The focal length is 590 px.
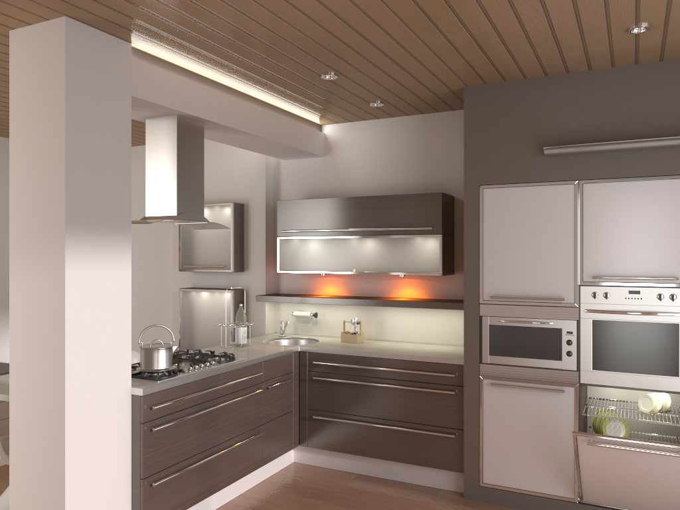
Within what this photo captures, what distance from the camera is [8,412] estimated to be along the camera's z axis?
5.00m

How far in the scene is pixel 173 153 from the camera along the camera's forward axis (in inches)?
138

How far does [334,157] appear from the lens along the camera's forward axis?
4.96 meters

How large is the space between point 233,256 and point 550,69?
2890mm

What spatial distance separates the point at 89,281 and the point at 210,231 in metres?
2.34

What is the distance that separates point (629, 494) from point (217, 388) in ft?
8.02

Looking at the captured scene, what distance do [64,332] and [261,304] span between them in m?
2.46

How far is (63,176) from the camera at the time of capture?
2.72 m

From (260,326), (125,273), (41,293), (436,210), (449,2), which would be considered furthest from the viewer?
(260,326)

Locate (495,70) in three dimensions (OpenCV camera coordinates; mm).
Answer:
(924, -1102, 3510)

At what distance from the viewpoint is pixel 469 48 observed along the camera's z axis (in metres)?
3.14

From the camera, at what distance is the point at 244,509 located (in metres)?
3.70

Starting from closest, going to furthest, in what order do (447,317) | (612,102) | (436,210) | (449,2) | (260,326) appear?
1. (449,2)
2. (612,102)
3. (436,210)
4. (447,317)
5. (260,326)

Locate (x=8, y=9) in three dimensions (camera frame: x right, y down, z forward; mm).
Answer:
(-1487, -1102, 2646)

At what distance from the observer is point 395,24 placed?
2820 mm

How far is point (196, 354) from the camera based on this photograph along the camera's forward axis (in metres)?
4.05

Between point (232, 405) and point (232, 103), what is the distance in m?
1.94

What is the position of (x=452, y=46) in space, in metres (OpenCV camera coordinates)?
(0.60, -1.10, 3.12)

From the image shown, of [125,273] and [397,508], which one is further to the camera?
[397,508]

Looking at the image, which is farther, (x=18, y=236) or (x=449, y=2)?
(x=18, y=236)

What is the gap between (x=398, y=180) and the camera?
4.70m

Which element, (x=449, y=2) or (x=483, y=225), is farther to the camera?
(x=483, y=225)

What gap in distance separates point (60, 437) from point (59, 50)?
5.88ft
